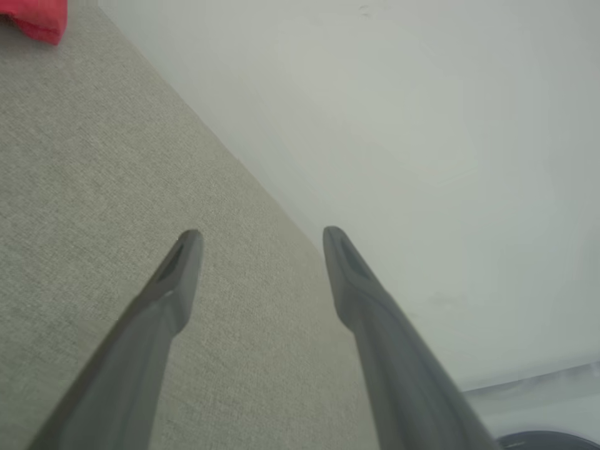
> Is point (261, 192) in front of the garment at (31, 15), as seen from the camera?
no
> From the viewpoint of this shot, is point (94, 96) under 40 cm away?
yes
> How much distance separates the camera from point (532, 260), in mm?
791 mm
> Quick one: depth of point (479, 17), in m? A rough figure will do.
0.49 m
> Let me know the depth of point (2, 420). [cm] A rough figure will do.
12 cm
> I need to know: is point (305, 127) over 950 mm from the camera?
no
